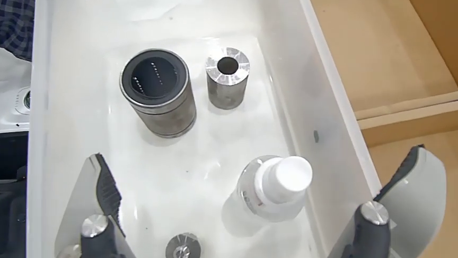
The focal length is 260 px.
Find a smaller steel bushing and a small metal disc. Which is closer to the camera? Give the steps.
Smaller steel bushing: at (227, 78), depth ≈ 21.3 cm
Small metal disc: at (184, 251), depth ≈ 17.6 cm
Depths: 17.6 < 21.3
Answer: small metal disc
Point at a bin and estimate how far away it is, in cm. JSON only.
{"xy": [38, 80], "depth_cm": 15.1}
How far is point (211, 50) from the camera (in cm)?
27.8
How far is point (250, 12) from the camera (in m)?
0.27
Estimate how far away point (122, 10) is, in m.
0.23
